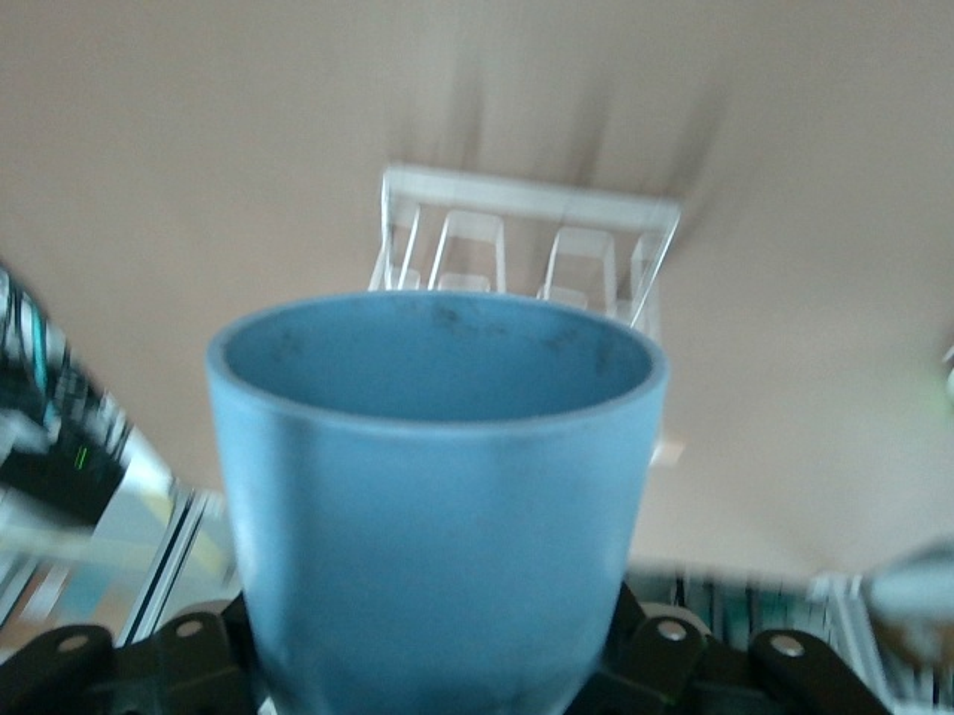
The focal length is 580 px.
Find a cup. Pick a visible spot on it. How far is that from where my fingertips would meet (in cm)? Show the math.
Where the fingertips would meet: at (445, 582), depth: about 16.4 cm
Cup: at (436, 453), depth: about 8.2 cm
Forward = object depth - fingertip depth = 8.2 - 16.4 = -8.2 cm
Right of the fingertips: about 0.4 cm
Down from the fingertips: about -5.0 cm
Distance = sqrt(forward^2 + right^2 + down^2) = sqrt((-8.2)^2 + 0.4^2 + (-5.0)^2) = 9.6 cm
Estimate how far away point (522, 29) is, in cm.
34.8
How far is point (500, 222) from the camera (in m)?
0.465
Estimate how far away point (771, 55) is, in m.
0.343
